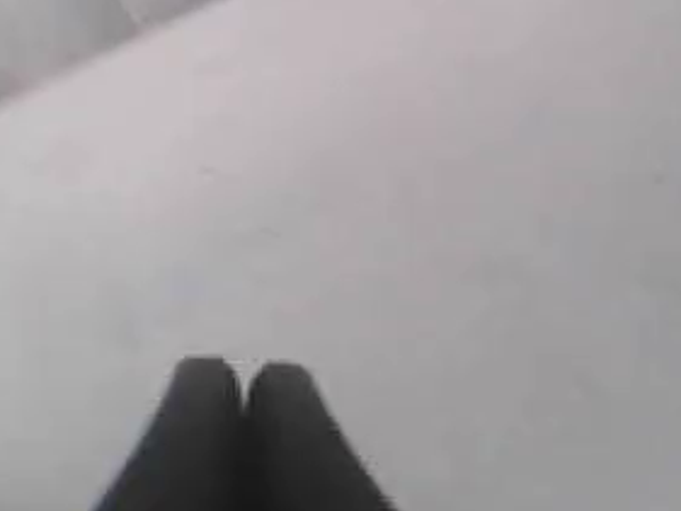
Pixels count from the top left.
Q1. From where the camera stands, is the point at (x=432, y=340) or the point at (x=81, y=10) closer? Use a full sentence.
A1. From the camera's viewpoint, the closer of the point at (x=432, y=340) and the point at (x=81, y=10) is the point at (x=432, y=340).

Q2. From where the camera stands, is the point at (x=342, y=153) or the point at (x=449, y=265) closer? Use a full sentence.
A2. From the camera's viewpoint, the closer of the point at (x=342, y=153) and the point at (x=449, y=265) is the point at (x=449, y=265).

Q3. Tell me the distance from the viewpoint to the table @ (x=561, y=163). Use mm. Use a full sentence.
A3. From where the picture was taken, the table @ (x=561, y=163) is about 445 mm away.

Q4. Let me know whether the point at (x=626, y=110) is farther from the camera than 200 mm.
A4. yes

